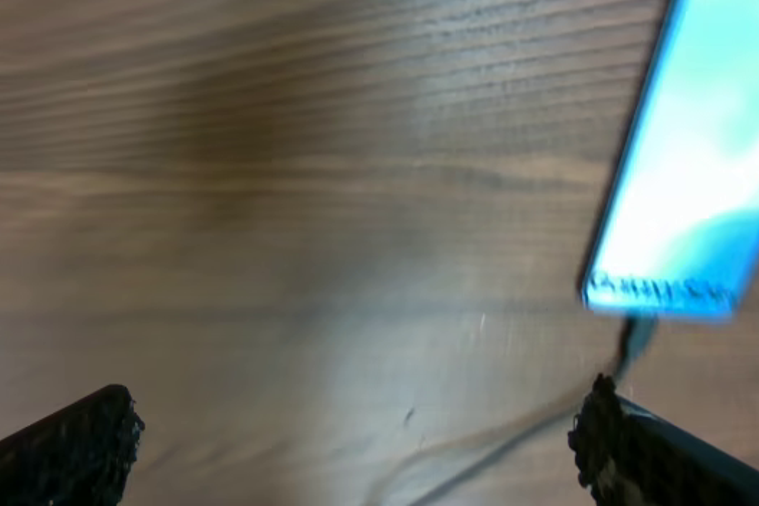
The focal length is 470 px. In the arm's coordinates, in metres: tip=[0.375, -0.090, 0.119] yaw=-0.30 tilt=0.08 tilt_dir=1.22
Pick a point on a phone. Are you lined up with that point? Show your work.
Phone: pixel (726, 130)
Where the gripper would land: (362, 217)
Error right in the picture ≈ 0.151 m
Error up in the picture ≈ 0.043 m
Picture right, in the arm's axes = (cos(yaw), sin(yaw)) = (cos(-0.30), sin(-0.30)) = (0.955, -0.296)
Picture up, in the arm's axes = (-sin(yaw), cos(yaw)) = (0.296, 0.955)
Move = error right × picture right + error up × picture up = 0.151 × (0.955, -0.296) + 0.043 × (0.296, 0.955) = (0.157, -0.004) m
Target = tip + move = (0.375, -0.090) + (0.157, -0.004) = (0.532, -0.094) m
Distance to move = √(0.157² + (-0.004)²) = 0.157 m
Lined up (within 0.02 m)? 0.157 ≥ 0.02, so no
